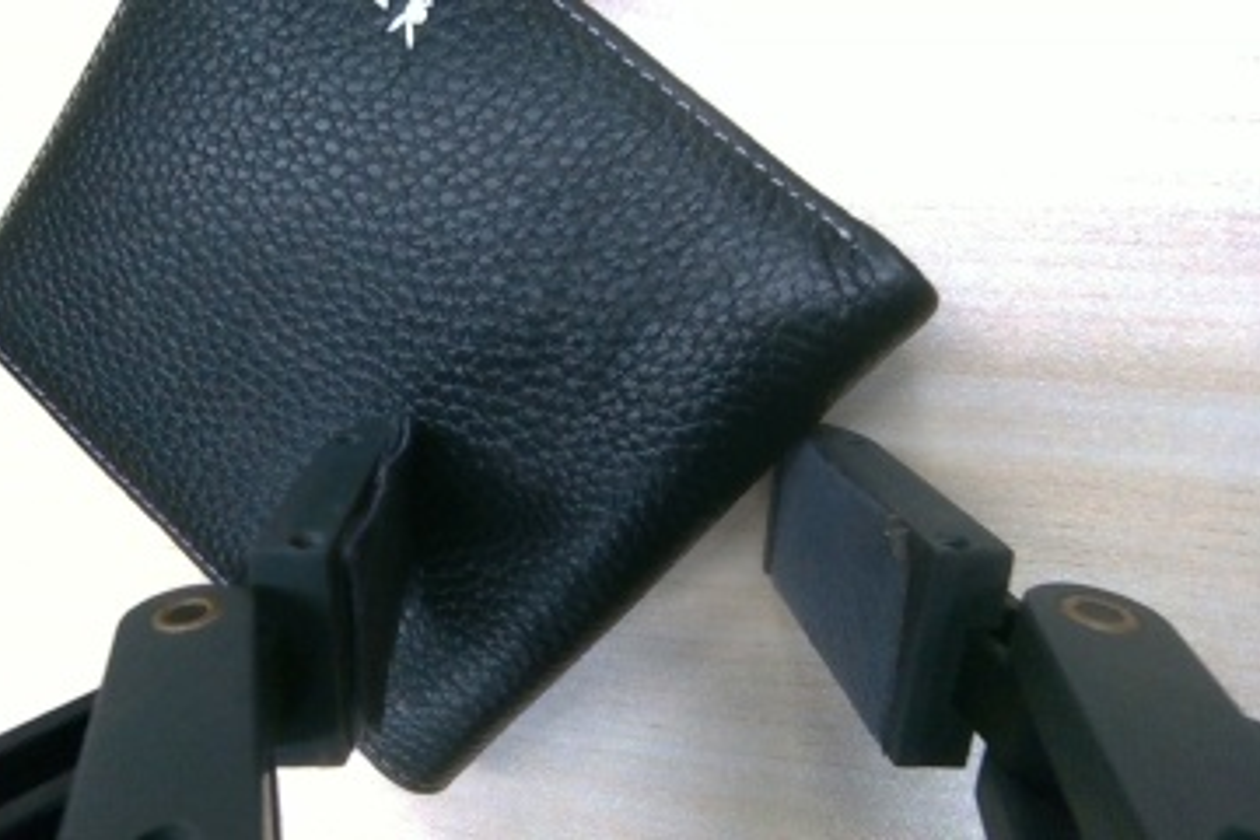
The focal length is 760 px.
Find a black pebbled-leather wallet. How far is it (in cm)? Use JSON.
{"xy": [446, 229], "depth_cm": 9.0}
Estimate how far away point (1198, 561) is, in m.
0.10
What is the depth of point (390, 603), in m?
0.09
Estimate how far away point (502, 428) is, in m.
0.09
